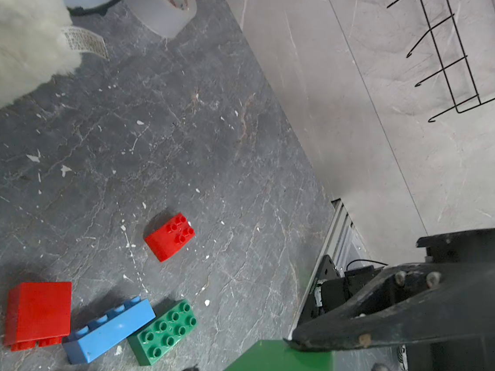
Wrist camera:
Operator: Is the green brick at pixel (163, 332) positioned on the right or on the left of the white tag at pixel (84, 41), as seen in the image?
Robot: Right.
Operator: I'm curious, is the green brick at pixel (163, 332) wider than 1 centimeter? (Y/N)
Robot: Y.
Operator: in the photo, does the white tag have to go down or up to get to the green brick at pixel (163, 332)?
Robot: Down.
